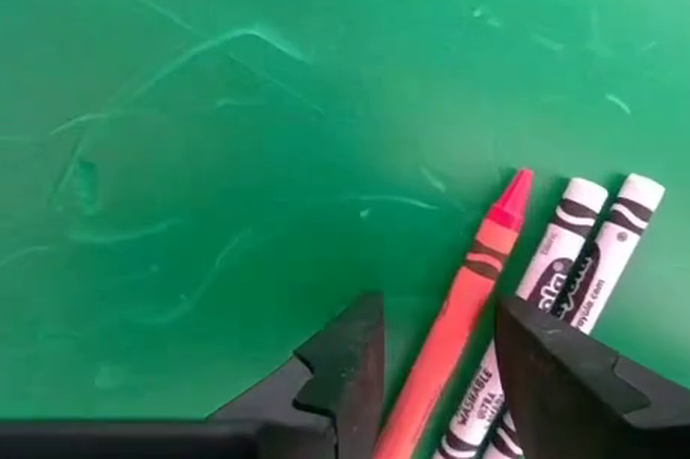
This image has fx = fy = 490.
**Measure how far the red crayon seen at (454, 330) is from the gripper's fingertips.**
0.4 cm.

